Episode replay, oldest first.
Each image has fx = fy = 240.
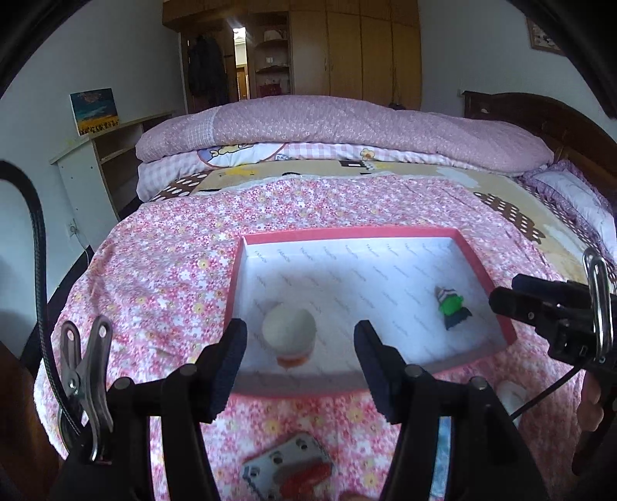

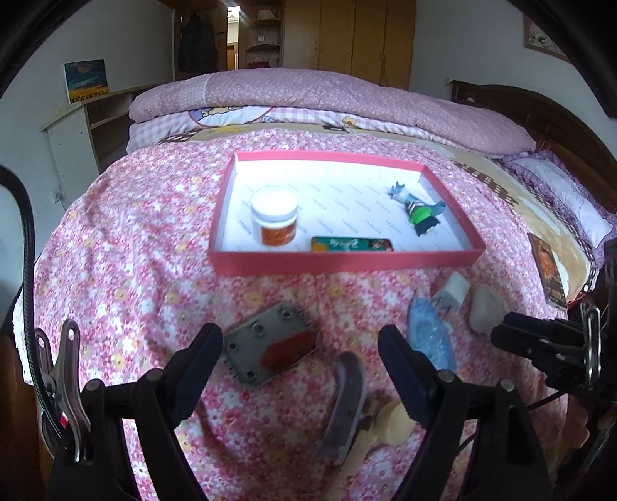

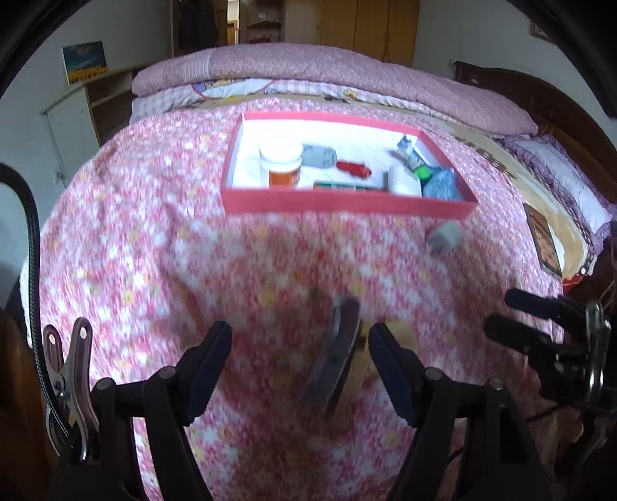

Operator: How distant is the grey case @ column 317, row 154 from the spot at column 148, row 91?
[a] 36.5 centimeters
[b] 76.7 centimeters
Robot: b
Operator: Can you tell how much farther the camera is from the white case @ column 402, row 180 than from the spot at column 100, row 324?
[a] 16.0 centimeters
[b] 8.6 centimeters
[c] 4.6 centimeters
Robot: b
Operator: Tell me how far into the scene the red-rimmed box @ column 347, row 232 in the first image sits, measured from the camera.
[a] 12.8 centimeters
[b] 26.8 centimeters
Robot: b
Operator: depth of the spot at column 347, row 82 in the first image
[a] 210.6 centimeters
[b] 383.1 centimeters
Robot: a
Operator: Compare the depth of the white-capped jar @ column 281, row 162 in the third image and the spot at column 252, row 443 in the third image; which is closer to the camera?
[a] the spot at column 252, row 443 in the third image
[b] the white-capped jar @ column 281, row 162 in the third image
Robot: a
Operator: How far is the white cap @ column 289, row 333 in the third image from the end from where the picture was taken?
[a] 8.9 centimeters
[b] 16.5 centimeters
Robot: b
